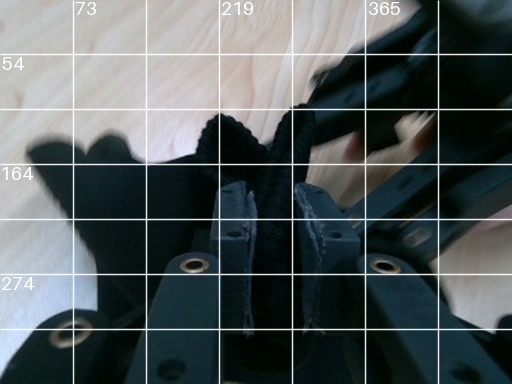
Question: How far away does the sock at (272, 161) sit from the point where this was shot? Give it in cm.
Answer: 10.9

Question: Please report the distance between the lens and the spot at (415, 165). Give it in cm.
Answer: 12.8

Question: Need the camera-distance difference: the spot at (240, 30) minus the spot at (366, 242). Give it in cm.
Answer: 14.8

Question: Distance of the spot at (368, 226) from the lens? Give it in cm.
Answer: 12.5

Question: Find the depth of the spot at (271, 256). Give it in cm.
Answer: 8.5

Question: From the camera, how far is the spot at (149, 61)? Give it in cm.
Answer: 23.4

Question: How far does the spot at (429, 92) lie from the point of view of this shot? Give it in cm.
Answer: 13.0

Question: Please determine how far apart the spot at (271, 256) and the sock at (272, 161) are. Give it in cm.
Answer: 3.5

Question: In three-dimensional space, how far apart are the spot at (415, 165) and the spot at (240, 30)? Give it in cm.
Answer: 19.9

